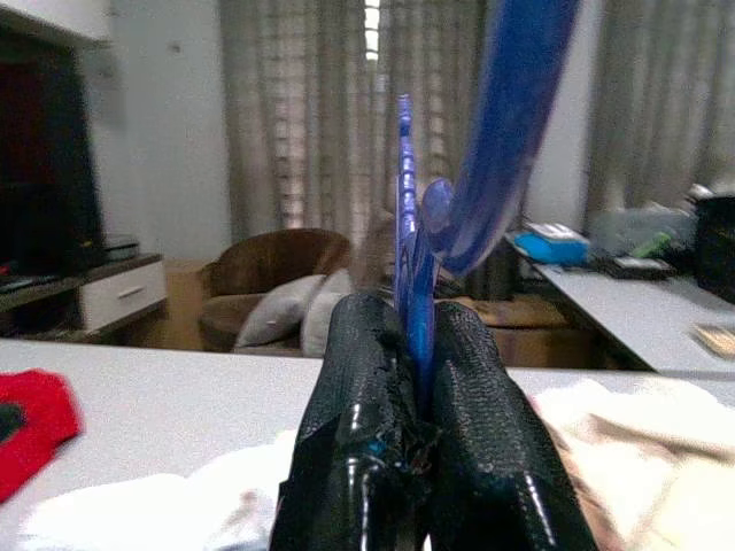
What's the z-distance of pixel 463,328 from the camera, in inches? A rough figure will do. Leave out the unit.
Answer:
3
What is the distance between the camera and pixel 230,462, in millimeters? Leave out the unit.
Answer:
330
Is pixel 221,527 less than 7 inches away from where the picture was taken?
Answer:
No.
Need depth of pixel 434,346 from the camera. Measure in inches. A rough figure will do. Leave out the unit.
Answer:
3
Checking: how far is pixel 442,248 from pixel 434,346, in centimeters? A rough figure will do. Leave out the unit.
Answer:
2
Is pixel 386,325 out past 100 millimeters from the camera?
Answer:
No.
